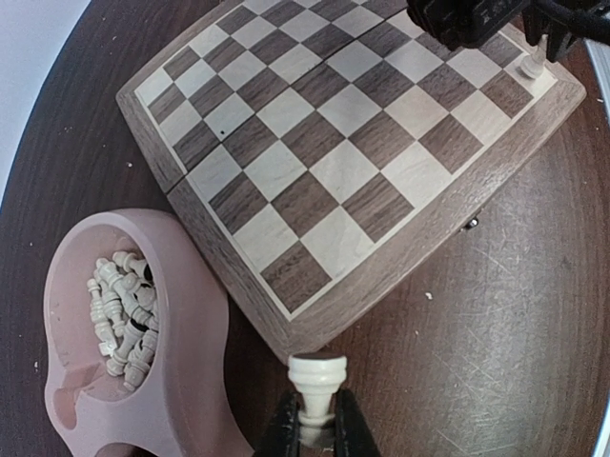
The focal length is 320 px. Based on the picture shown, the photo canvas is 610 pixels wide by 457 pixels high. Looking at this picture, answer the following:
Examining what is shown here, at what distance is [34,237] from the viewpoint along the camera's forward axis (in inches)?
10.79

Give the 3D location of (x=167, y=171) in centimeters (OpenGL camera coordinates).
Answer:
(-10.5, 4.7, -21.1)

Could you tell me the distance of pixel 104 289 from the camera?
0.690 feet

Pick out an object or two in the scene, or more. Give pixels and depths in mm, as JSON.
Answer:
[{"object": "square tan-and-brown checkered wooden board", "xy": [353, 143], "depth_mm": 187}]

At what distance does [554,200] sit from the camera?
7.01 inches

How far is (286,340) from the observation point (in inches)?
6.88

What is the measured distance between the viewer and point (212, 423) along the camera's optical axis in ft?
0.579

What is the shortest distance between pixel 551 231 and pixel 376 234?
0.125 meters

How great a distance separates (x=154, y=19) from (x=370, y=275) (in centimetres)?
38.4

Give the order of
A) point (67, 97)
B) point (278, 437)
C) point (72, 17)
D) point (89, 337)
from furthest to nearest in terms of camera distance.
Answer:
point (72, 17) > point (67, 97) > point (89, 337) > point (278, 437)

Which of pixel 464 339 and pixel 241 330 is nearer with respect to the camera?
pixel 464 339

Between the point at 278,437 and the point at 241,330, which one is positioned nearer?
the point at 278,437

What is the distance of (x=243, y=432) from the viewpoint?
19.3 centimetres

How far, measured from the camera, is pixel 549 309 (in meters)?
0.167

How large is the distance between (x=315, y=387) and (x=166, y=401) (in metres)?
0.127

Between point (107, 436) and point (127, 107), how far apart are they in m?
0.265

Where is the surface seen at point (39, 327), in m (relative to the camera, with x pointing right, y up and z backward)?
(-0.297, -0.097, -0.251)

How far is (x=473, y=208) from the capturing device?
0.167 metres
